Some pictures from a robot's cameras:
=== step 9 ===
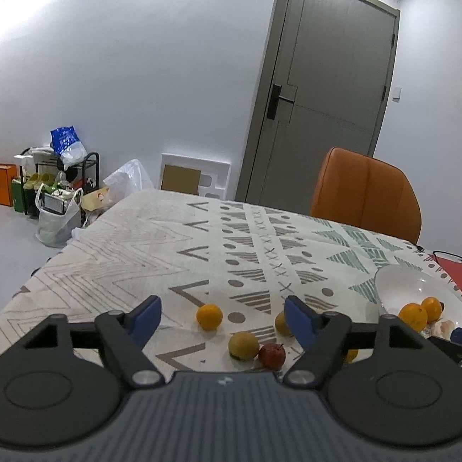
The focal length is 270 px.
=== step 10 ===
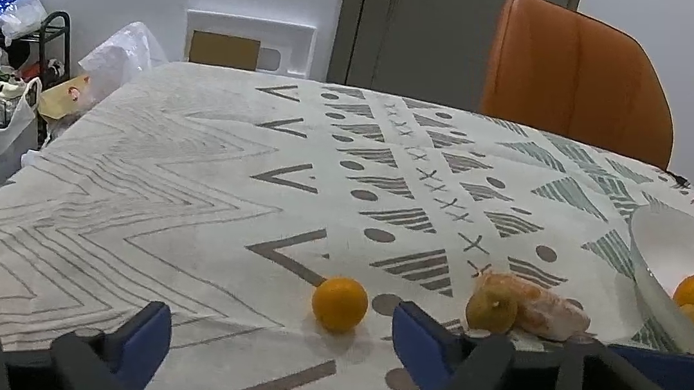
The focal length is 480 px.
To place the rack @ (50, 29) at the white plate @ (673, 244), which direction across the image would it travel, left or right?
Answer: right
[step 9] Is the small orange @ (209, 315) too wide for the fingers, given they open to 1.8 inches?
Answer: No
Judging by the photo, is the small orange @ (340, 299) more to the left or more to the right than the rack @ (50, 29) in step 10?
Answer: right
